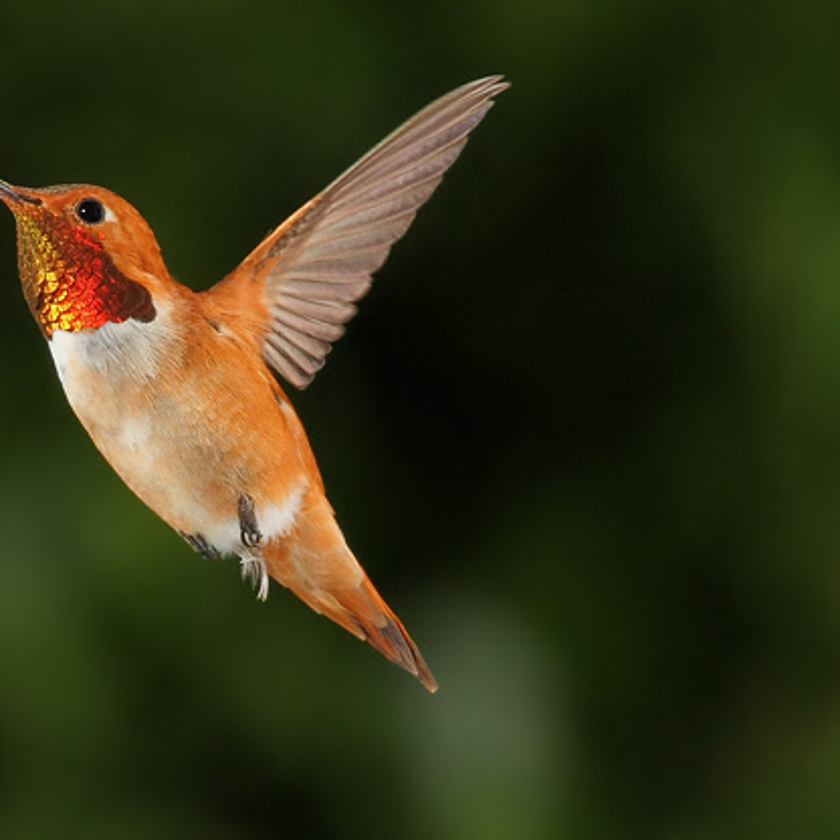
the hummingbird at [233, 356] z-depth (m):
0.283
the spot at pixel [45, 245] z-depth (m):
0.242
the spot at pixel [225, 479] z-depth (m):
0.274
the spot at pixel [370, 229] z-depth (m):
0.291
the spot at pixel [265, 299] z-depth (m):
0.306
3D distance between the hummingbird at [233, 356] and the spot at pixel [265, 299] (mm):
25
